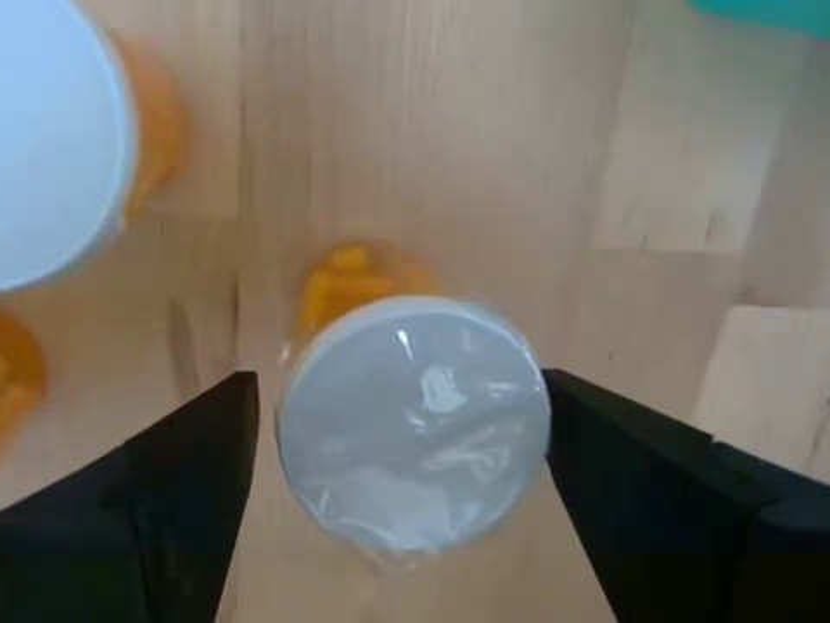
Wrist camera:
Query: From where this photo was taken, how far away is the orange bottle (millimetres)? A rough figure will do.
Result: 91
